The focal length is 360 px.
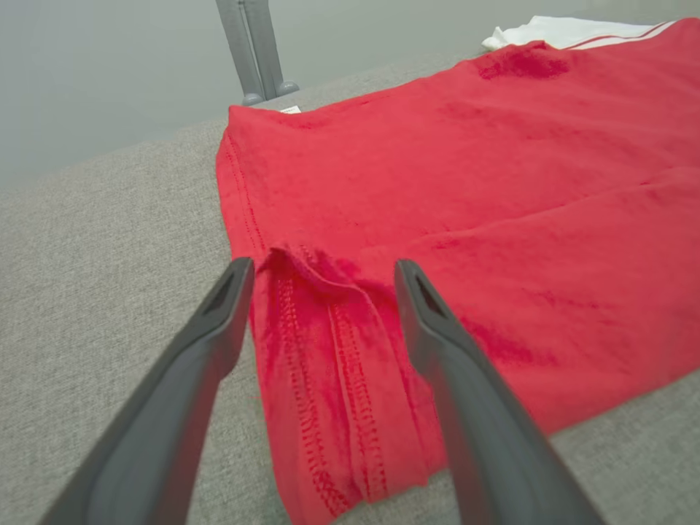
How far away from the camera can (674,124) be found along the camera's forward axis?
8.72 inches

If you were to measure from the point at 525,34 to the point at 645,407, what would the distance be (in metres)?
0.35

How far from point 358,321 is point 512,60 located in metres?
0.25

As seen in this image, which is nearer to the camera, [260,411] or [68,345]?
[260,411]

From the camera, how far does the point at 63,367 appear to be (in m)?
0.14

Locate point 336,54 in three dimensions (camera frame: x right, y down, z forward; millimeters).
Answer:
(-23, -371, 620)

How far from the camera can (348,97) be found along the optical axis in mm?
281

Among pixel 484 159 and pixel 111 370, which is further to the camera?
pixel 484 159

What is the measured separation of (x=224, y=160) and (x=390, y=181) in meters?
0.11

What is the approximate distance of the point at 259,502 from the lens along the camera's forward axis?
0.375 ft

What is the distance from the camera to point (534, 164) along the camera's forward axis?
0.20 meters

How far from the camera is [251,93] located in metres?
0.59

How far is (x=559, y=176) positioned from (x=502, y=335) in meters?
0.11

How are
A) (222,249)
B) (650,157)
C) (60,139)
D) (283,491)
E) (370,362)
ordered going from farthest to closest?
(60,139) > (650,157) > (222,249) > (370,362) > (283,491)

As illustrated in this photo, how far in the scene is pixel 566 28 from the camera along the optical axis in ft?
1.14

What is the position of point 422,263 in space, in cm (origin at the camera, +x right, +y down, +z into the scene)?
(3.1, 0.0, 15.8)

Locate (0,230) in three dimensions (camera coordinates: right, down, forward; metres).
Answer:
(-0.238, -0.021, 0.213)

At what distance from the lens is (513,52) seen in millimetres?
270

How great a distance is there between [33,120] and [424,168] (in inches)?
22.74

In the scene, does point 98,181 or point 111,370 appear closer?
point 111,370

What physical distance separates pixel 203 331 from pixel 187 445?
23mm

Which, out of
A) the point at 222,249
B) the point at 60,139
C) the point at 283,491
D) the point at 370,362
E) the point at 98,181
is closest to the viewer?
the point at 283,491

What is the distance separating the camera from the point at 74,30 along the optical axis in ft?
1.36
